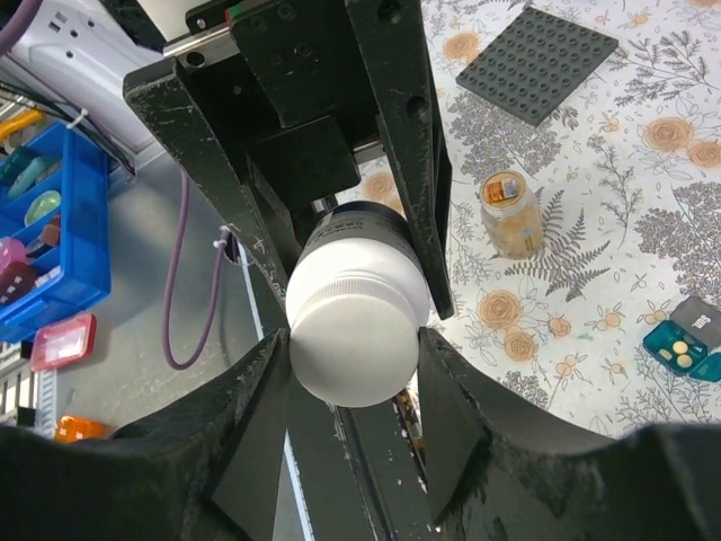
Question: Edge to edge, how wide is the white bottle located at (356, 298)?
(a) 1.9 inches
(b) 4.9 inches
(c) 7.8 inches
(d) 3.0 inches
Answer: a

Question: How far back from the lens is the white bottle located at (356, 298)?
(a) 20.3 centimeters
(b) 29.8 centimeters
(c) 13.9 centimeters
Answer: c

